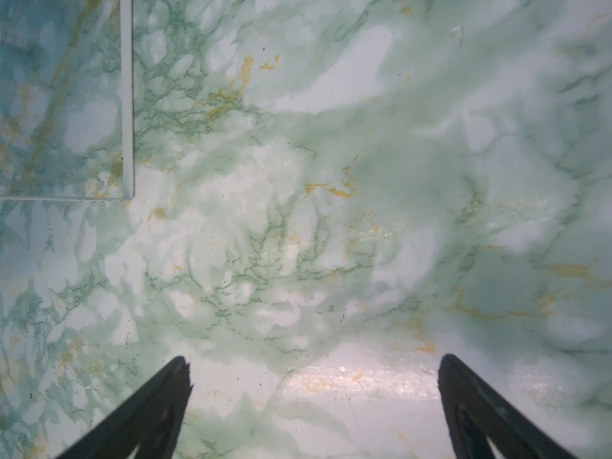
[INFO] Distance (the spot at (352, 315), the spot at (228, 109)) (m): 0.136
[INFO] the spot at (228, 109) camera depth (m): 0.159
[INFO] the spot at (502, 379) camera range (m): 0.107
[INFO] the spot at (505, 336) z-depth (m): 0.105
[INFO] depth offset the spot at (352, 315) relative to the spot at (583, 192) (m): 0.042
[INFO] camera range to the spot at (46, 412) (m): 0.302
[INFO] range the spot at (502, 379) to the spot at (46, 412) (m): 0.443
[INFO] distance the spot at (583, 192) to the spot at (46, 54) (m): 0.413
